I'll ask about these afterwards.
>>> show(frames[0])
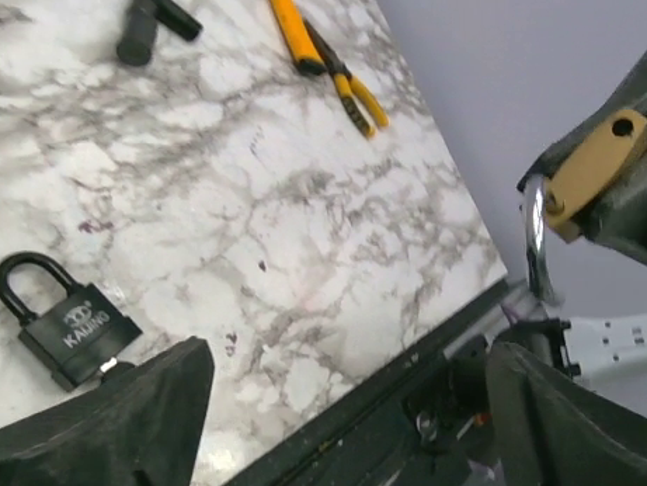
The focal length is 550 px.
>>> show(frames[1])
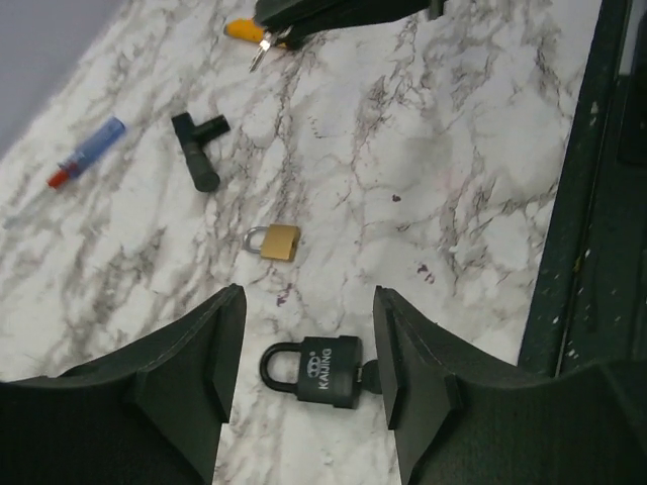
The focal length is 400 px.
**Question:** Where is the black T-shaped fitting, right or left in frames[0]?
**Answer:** Left

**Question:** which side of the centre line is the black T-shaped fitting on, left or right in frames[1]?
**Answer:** Left

